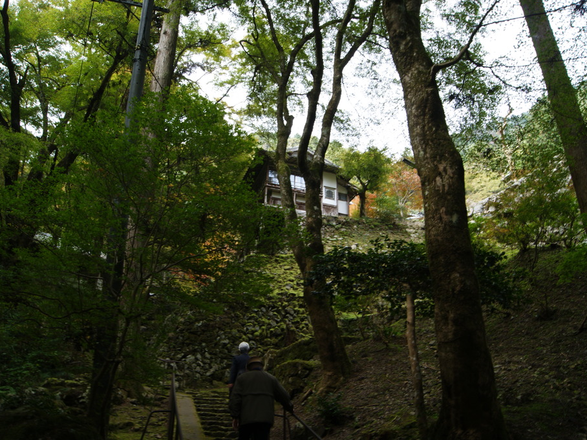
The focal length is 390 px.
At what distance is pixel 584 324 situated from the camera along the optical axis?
250 inches

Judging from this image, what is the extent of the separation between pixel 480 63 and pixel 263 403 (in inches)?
201

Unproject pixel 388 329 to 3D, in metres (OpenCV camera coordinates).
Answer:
(2.40, 2.77, 9.98)

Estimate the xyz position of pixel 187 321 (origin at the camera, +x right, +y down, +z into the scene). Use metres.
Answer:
(-3.72, 3.57, 13.86)

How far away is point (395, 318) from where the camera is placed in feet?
38.4

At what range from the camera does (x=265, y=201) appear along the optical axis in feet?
86.7

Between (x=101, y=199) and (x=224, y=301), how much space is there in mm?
1935

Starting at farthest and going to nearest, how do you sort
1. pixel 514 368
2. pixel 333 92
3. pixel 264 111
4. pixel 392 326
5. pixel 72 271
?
1. pixel 264 111
2. pixel 392 326
3. pixel 333 92
4. pixel 514 368
5. pixel 72 271

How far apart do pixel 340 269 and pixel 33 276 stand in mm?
3723

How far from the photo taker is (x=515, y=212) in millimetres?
7315

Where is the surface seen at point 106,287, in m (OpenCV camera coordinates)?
(-2.22, 0.80, 4.69)

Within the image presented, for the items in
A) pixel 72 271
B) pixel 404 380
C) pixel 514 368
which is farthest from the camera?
pixel 404 380

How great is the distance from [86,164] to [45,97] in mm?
8611

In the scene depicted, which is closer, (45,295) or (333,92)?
(45,295)

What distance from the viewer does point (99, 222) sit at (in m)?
4.42

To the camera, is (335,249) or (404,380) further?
(404,380)

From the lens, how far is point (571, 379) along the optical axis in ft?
17.0

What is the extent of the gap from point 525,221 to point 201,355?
10094 millimetres

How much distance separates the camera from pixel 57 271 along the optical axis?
4.25m

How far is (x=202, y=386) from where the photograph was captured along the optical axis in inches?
460

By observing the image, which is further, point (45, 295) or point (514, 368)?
point (514, 368)

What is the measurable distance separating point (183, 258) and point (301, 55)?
8644 millimetres

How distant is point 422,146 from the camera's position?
4.74 m
